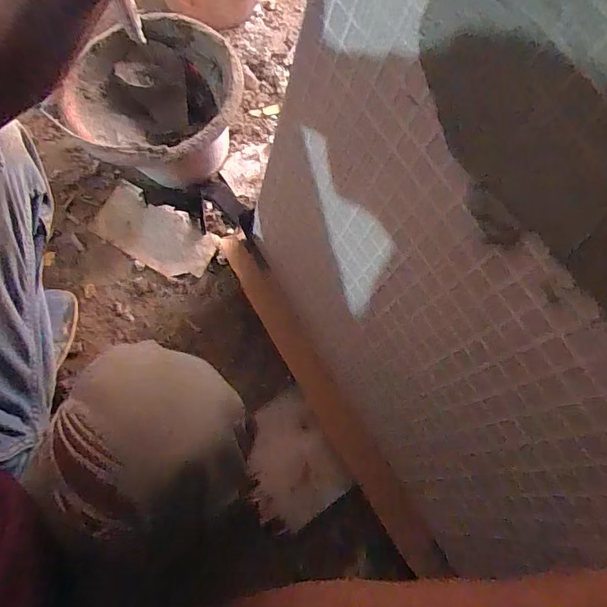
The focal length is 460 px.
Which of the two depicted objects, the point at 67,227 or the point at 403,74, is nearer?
the point at 403,74

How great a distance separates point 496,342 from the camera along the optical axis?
37.6 centimetres

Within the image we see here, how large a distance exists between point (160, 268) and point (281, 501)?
0.41 metres

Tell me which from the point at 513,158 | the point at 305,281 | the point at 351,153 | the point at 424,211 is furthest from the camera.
the point at 305,281

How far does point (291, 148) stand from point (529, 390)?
13.84 inches

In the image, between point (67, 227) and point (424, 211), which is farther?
point (67, 227)

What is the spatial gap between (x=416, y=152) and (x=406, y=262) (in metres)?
0.10

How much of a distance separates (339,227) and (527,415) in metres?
0.26

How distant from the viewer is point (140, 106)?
0.76 meters

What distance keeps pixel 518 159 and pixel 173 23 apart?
1.962 ft

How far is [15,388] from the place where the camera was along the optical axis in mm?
493

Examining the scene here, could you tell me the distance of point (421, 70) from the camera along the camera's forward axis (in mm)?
327

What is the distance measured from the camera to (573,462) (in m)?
0.36

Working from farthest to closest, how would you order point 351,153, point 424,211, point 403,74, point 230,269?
1. point 230,269
2. point 351,153
3. point 424,211
4. point 403,74

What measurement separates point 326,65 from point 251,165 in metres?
0.40

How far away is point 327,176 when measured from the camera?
488 millimetres

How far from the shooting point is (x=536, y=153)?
0.28 m

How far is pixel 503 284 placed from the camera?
1.126ft

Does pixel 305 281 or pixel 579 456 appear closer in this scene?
pixel 579 456

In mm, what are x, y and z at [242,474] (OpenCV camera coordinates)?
(-42, 117, 313)

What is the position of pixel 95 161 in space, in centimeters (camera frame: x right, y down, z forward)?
(-37.2, -25.4, 81.7)

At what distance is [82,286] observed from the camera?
75.8cm

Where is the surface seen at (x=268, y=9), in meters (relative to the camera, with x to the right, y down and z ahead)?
(-0.071, -0.592, 0.921)
